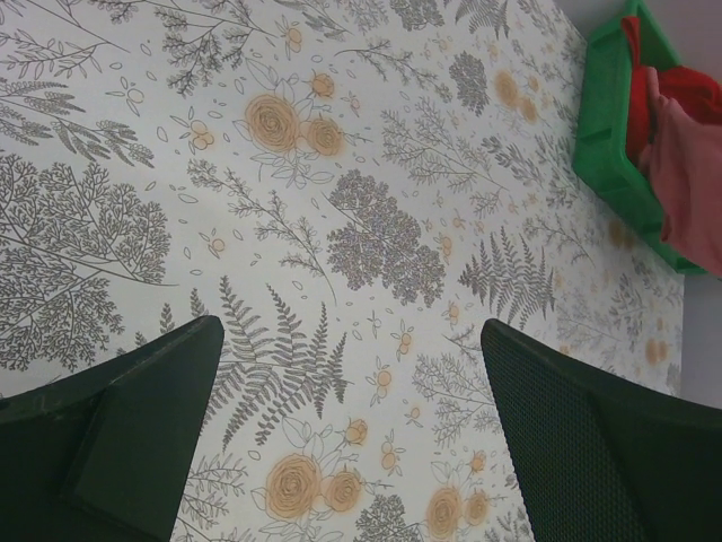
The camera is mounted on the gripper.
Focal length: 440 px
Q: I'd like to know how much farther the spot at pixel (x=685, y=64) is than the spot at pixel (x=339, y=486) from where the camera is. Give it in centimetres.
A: 32.6
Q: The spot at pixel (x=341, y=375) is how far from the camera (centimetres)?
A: 30.9
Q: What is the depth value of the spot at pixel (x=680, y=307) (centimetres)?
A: 69.9
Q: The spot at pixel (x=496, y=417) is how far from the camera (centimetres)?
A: 40.4
